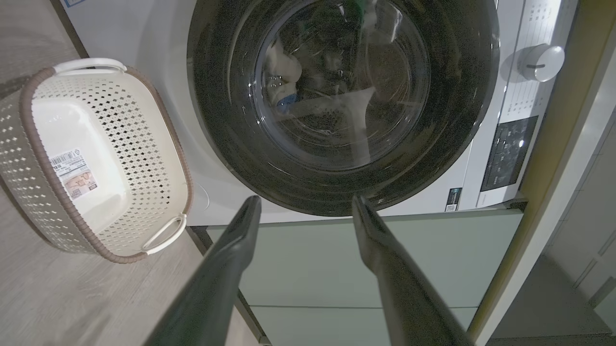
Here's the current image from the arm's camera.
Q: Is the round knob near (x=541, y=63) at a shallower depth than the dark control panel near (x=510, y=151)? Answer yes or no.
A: Yes
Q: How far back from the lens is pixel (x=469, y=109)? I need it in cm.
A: 35.4 centimeters
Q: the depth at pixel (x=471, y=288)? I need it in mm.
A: 659 millimeters
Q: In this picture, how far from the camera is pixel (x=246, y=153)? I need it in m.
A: 0.470 meters
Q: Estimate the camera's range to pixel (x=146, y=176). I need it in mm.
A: 496 millimeters
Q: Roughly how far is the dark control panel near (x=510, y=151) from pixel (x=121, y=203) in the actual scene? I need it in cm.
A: 75.5 centimeters
